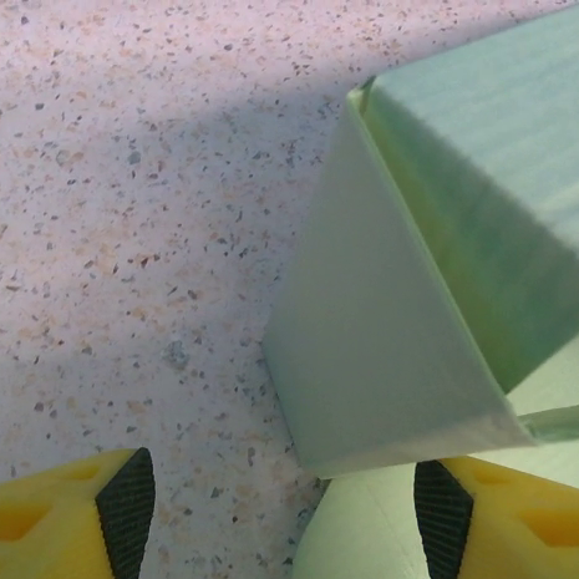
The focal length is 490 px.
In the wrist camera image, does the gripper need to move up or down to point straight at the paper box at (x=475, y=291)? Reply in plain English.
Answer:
To line up on the paper box at (x=475, y=291), the camera view shows the gripper should go up.
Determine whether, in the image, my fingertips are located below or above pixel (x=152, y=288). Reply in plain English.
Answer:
In the image, the fingertips are below pixel (x=152, y=288).
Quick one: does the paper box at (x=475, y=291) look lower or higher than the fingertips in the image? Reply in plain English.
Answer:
In the image, the paper box at (x=475, y=291) appears higher than the fingertips.
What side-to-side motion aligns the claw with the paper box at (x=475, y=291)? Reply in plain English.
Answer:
The lateral offset of the paper box at (x=475, y=291) from the gripper fingertips is 0.9 in right.
